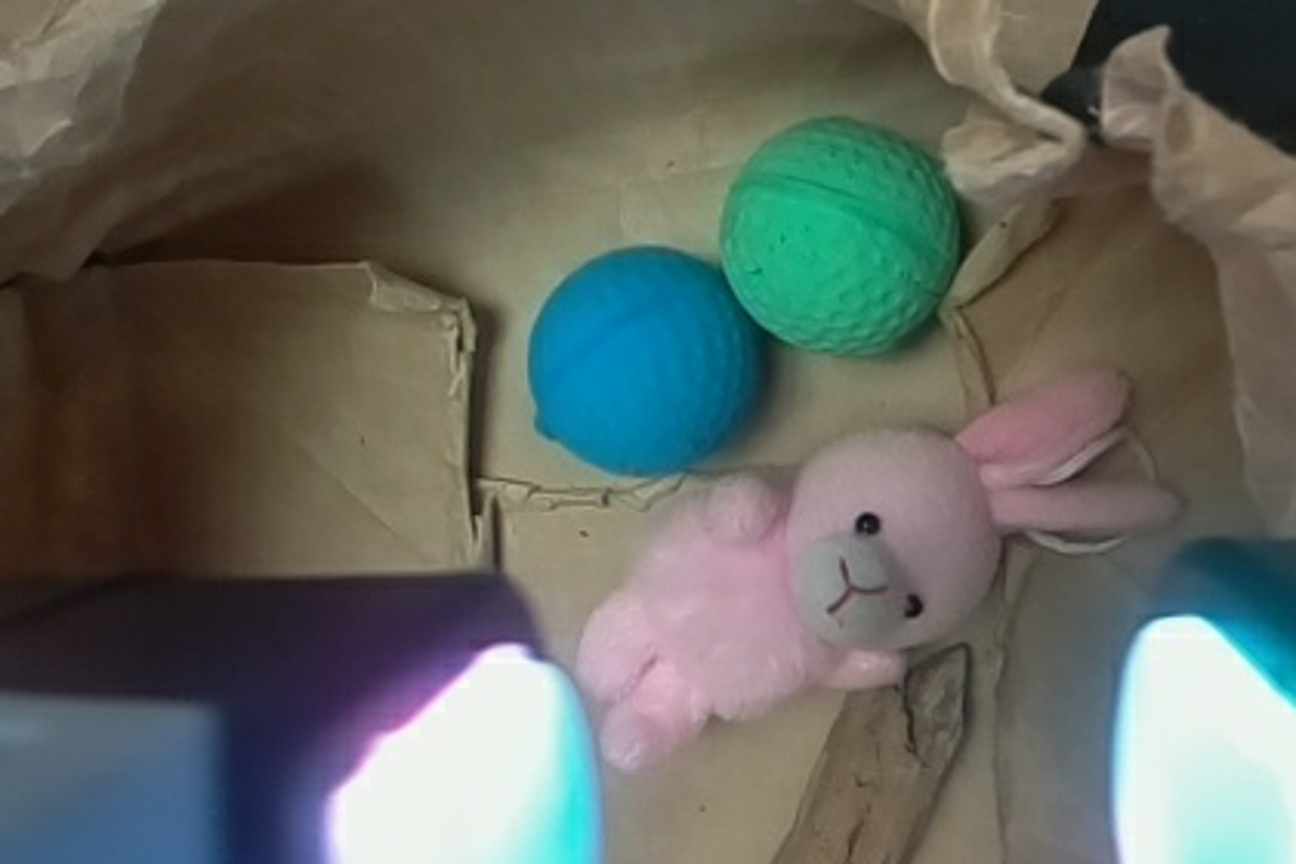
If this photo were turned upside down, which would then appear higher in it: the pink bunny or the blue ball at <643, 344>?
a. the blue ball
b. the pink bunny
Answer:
b
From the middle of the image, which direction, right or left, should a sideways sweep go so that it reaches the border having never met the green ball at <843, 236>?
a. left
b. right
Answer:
a
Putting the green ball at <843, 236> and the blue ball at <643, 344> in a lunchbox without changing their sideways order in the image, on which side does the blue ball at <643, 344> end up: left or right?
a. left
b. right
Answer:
a
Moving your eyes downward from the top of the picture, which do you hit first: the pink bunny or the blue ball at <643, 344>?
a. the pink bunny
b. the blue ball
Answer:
b
